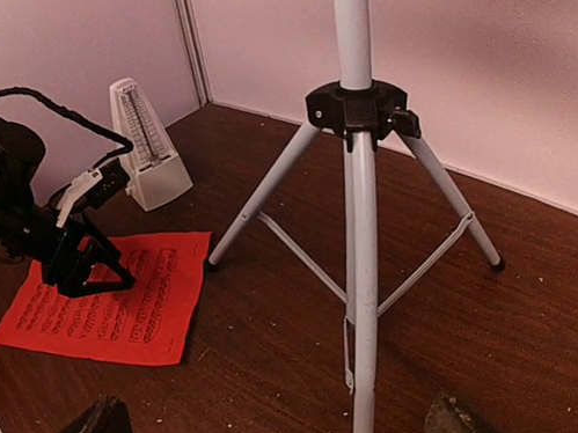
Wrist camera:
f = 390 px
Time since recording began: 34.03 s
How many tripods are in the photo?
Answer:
There is one tripod.
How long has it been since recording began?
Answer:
34.03 s
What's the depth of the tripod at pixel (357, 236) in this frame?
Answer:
22 cm
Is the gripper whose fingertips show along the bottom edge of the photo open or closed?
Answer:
It is open.
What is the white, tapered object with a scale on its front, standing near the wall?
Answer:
It is a metronome.
